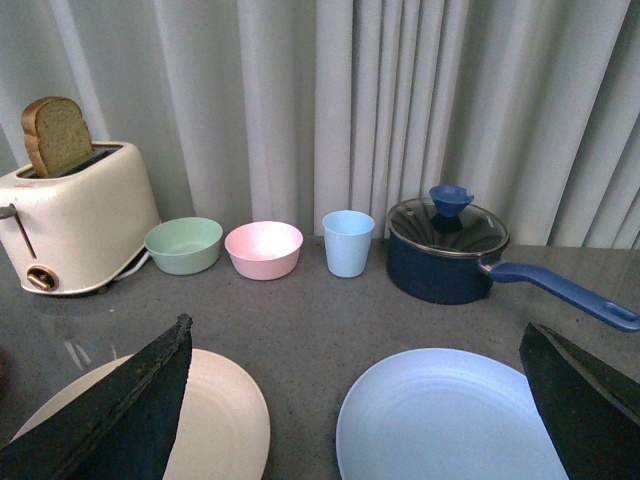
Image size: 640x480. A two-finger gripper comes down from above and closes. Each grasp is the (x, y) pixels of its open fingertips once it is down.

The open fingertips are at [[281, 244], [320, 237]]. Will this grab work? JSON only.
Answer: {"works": false, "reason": "slips"}

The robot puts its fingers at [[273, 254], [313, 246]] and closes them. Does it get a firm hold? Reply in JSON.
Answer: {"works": true}

